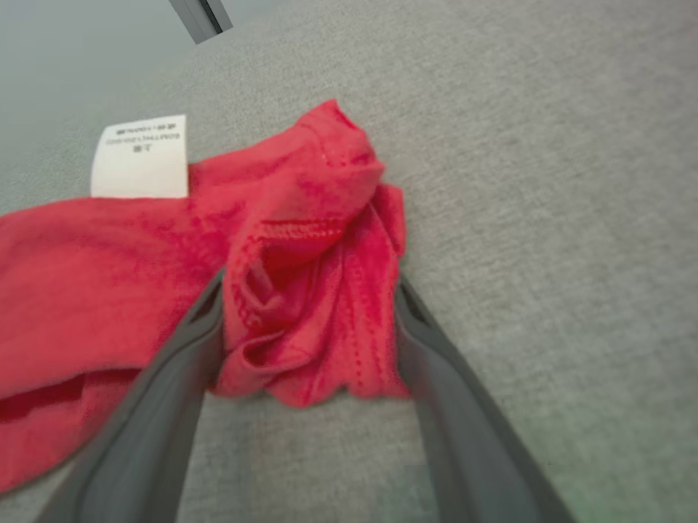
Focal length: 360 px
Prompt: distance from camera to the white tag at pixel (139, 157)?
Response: 108 mm

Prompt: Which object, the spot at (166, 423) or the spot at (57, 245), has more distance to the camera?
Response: the spot at (57, 245)

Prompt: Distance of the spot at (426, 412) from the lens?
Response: 74 mm

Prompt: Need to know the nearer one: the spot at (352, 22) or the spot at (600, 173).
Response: the spot at (600, 173)

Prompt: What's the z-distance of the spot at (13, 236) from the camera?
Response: 91 mm

